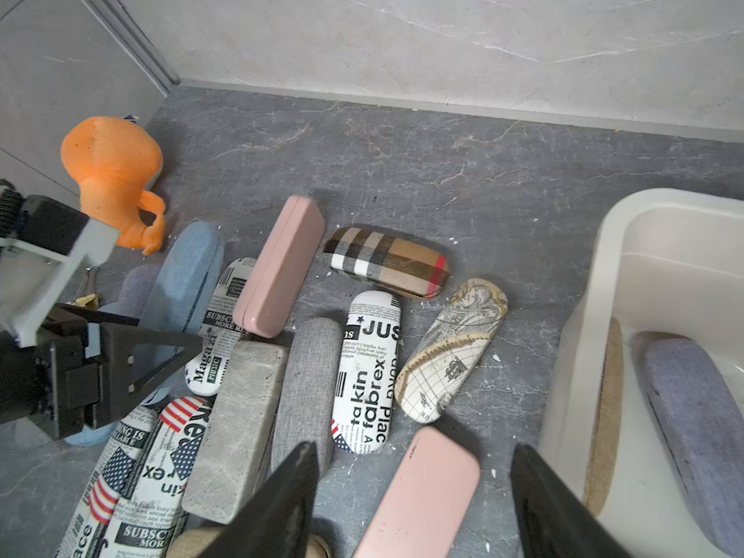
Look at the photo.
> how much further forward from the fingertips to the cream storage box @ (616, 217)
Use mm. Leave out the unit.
134
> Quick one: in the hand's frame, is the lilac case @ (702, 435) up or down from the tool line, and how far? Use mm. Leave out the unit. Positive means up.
-133
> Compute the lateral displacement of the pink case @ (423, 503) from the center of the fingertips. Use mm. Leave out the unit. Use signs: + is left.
-4
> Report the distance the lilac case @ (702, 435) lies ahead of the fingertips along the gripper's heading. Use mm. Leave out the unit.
115
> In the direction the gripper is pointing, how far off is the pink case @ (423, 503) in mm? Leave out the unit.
101
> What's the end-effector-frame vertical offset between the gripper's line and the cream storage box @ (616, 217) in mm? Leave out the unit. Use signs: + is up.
32
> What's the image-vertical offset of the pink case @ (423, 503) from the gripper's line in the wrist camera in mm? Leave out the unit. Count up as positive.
-199
